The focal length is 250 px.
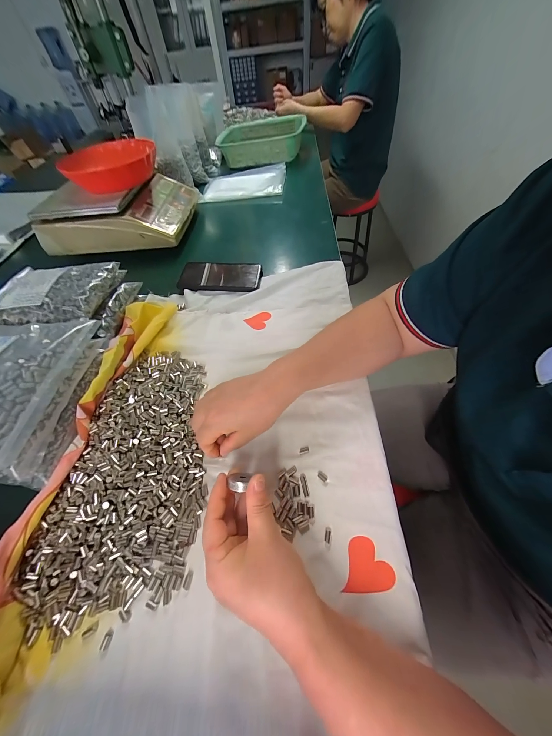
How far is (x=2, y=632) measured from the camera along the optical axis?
215mm

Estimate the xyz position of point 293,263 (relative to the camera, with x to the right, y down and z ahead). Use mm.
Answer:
(36, -216, 516)

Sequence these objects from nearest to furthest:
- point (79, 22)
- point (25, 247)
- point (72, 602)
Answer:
point (72, 602)
point (25, 247)
point (79, 22)

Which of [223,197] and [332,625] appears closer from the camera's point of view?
[332,625]

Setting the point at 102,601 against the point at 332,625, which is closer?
the point at 332,625

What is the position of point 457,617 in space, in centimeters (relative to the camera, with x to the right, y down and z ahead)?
(22.7, 31.2, 31.1)

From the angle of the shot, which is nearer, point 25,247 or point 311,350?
point 311,350

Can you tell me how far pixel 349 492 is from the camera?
0.876 ft

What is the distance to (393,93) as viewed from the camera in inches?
39.29

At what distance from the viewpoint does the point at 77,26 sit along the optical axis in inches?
32.63

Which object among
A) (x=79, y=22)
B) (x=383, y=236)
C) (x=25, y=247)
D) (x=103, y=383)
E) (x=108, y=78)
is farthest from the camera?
(x=383, y=236)

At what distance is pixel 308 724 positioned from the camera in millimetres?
180

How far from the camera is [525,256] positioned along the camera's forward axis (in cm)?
17.8

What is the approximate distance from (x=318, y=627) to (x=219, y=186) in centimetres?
97.9

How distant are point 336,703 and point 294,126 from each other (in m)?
1.267

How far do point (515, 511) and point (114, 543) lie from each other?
14.53 inches

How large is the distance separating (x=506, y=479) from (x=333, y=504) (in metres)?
0.153

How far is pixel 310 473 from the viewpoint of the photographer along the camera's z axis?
0.927 ft

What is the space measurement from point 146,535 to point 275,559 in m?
0.146

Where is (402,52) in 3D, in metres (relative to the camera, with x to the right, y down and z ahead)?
(0.476, -1.188, 0.935)

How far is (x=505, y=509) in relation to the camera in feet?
0.719

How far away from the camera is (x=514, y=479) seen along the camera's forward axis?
0.204 metres

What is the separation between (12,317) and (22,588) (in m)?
0.333
